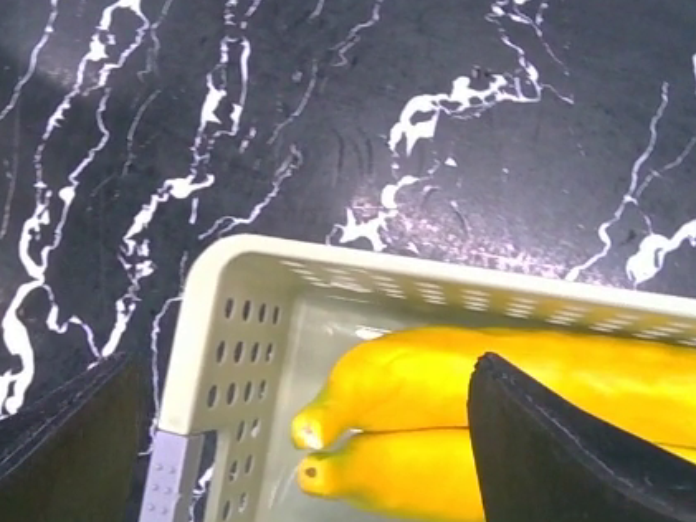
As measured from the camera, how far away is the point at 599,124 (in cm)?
29.2

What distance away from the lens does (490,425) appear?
0.13m

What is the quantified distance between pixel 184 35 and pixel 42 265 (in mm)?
125

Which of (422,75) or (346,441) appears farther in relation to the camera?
(422,75)

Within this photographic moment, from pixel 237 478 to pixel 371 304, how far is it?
8.6 centimetres

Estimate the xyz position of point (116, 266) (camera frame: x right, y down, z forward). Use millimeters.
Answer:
(-105, 3, 319)

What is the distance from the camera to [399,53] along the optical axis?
309mm

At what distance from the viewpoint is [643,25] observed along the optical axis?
294mm

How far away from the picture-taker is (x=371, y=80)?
0.31 meters

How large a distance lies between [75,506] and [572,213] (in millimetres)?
233

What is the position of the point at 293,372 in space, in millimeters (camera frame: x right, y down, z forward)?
(-23, 46, 295)

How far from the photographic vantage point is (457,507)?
0.24 meters

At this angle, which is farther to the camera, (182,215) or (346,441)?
(182,215)

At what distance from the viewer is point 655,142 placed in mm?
288

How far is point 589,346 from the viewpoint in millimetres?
247

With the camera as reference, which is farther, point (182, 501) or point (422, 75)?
point (422, 75)

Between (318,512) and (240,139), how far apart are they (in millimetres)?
162

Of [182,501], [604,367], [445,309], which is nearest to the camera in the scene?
[182,501]

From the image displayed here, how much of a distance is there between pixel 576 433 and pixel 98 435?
0.244ft

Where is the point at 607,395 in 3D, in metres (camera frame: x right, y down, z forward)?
(0.085, 0.045, 0.240)

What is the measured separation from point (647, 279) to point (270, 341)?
0.15m

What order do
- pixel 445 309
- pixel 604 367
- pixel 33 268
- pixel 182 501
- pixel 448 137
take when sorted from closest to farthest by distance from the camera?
pixel 182 501 → pixel 604 367 → pixel 445 309 → pixel 448 137 → pixel 33 268

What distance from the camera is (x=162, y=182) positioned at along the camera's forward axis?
1.049 feet
